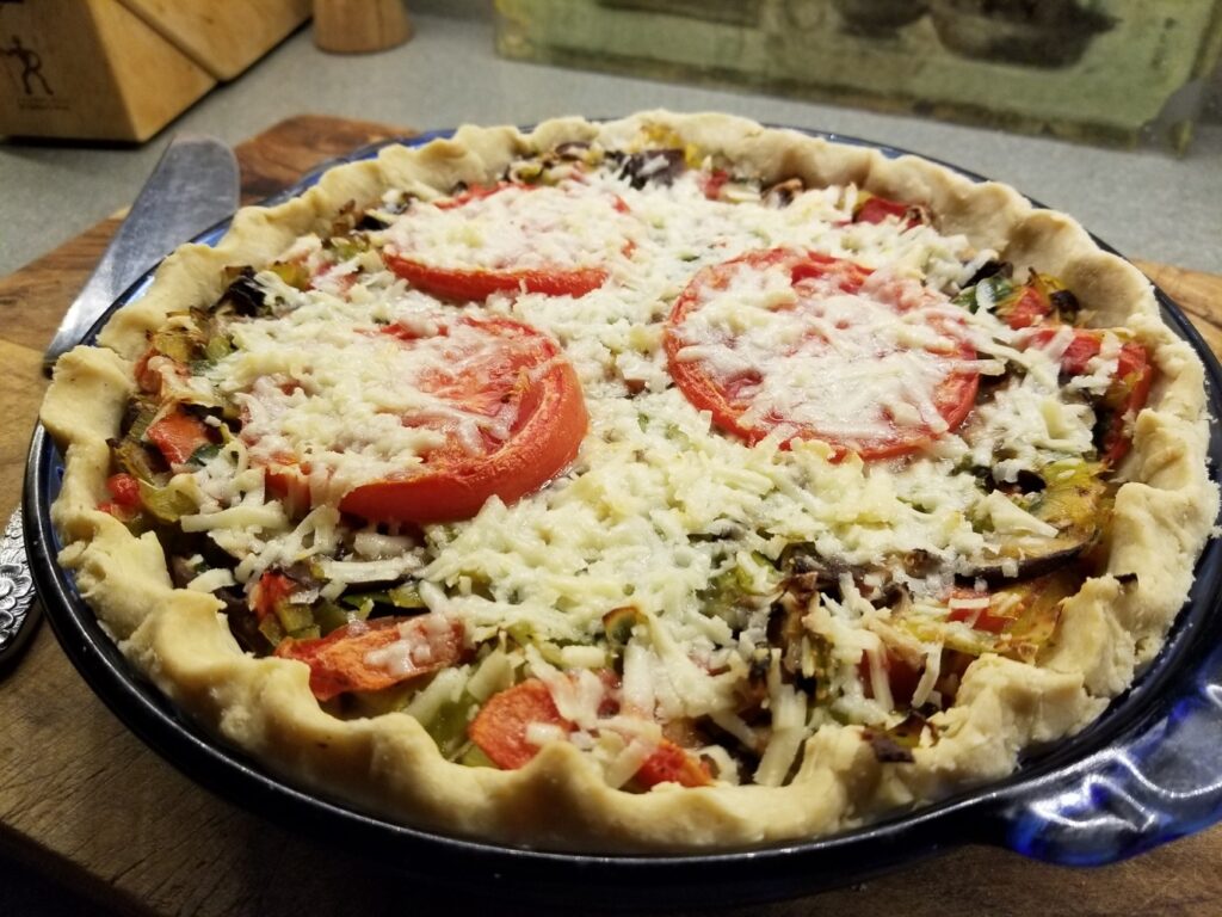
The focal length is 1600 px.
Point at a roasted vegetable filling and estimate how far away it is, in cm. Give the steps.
Position in the image: (634, 460)
Edge pixels: (113, 460), (1118, 467)
Apparent size = sqrt((1118 - 113)^2 + (467 - 460)^2) = 1005 px
Actual size ≈ 20.6 cm
Depth = focal length * actual size / apparent size = 1600 * 20.6 / 1005 = 32.8 cm
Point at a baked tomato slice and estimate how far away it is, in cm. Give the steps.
Position in the image: (820, 354)
Edge pixels: (668, 324), (976, 386)
Apparent size = sqrt((976 - 668)^2 + (386 - 324)^2) = 314 px
Actual size ≈ 6.9 cm
Depth = focal length * actual size / apparent size = 1600 * 6.9 / 314 = 35.2 cm
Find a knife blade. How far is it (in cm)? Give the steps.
Position in the image: (155, 226)
Edge pixels: (43, 368), (223, 143)
Apparent size = sqrt((223 - 43)^2 + (368 - 143)^2) = 288 px
Actual size ≈ 8.2 cm
Depth = focal length * actual size / apparent size = 1600 * 8.2 / 288 = 45.6 cm
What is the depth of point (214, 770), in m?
0.27
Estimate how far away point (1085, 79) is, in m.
0.58
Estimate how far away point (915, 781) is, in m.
0.27
